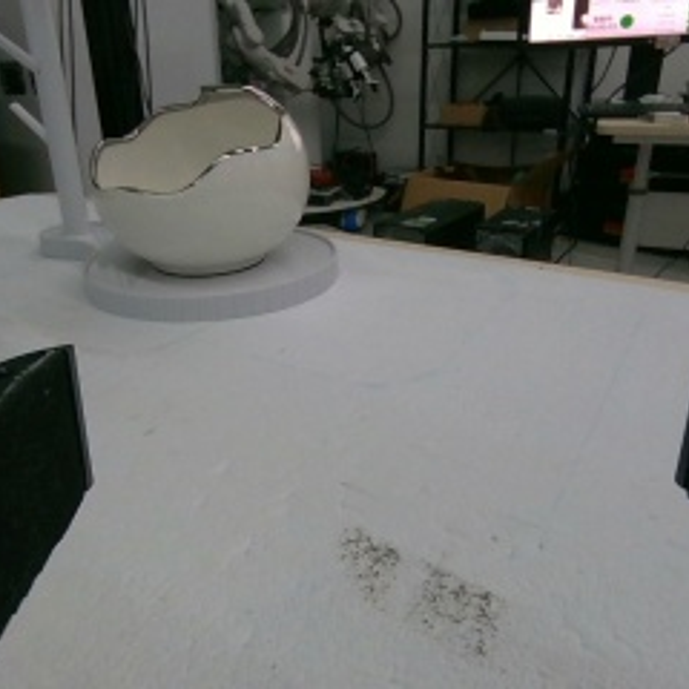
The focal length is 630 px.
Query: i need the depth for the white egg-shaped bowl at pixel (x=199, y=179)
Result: Somewhere near 32.9 cm.
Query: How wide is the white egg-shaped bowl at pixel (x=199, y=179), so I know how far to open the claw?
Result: It's about 11.9 cm across.
